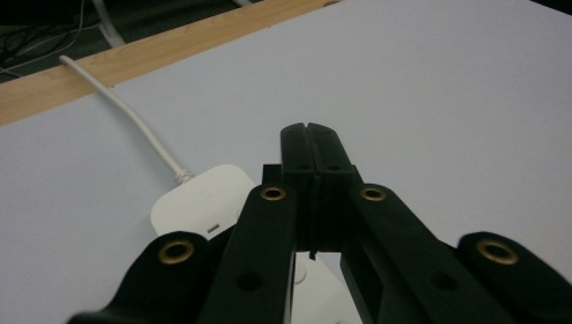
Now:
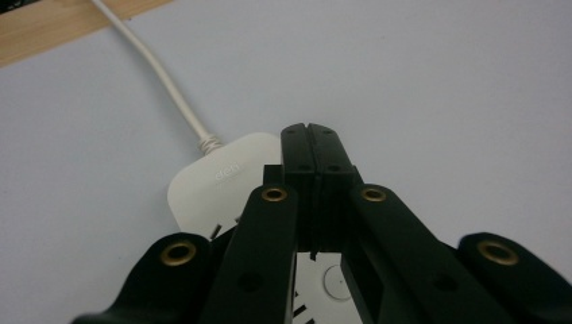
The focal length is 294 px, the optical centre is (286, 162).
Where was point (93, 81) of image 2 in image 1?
[80, 136]
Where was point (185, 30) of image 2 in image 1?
[161, 93]
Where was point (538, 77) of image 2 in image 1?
[439, 116]
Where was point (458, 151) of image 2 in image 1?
[385, 173]
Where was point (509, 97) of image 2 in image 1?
[420, 132]
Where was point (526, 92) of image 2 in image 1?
[432, 127]
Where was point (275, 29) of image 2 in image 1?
[236, 89]
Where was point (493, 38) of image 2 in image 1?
[404, 90]
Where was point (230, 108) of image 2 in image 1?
[200, 151]
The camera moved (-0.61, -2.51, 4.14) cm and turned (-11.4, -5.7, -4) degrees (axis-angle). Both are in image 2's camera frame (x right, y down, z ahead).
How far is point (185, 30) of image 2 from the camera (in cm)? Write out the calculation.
Match in image 1: (161, 93)
Lens distortion: small
Without the rotation = (161, 93) rotated by (11.4, 5.7, 4) degrees = (194, 23)
Shift in x = 194 - 185 = 9 px, too small to triangulate
Estimated depth ~ 24.4 cm
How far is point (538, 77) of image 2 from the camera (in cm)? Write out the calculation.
Match in image 1: (439, 116)
Lens distortion: small
Without the rotation = (439, 116) rotated by (11.4, 5.7, 4) degrees = (493, 62)
Shift in x = 493 - 538 = -45 px
Pixels from centre = 493 - 286 = 207 px
Depth = (focal length * move right - pixels from centre * move ahead) / shift = (294 * (-0.61) - 207 * 4.14) / (-45) = (-179.34 - 856.98) / (-45) = -1036.32 / (-45) = 23.0 cm
